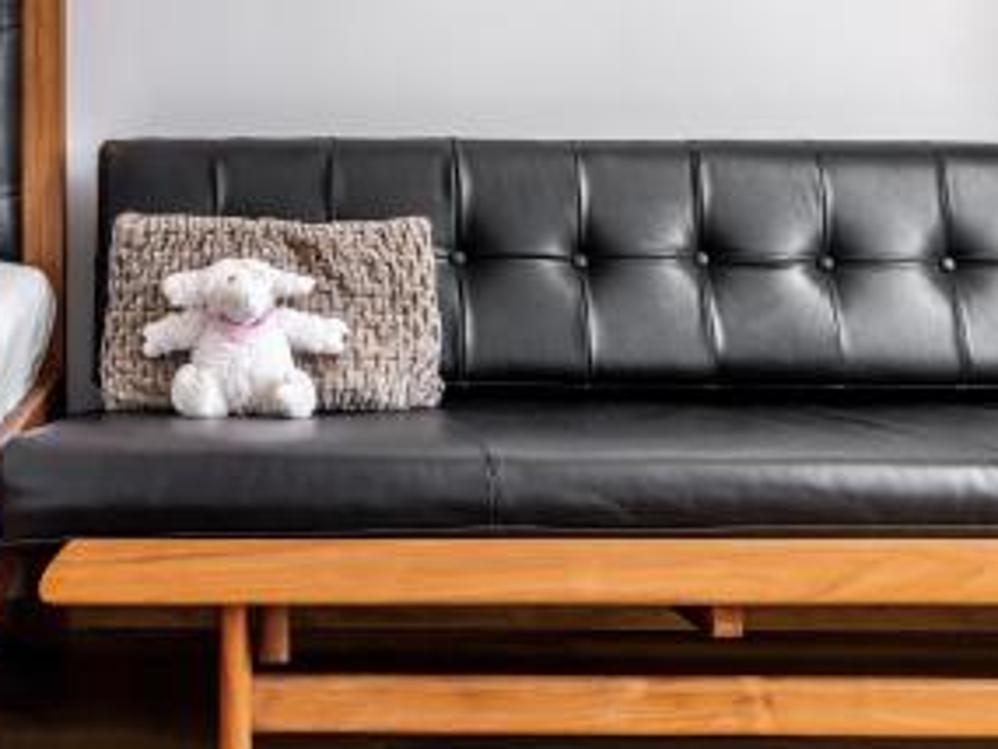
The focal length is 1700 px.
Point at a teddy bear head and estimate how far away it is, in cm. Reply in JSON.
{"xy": [236, 288], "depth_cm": 197.2}
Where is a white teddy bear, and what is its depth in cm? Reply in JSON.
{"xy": [239, 341], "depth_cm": 200.1}
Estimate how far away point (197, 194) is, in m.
2.242
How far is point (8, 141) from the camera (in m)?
2.346
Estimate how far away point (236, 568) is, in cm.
171.4
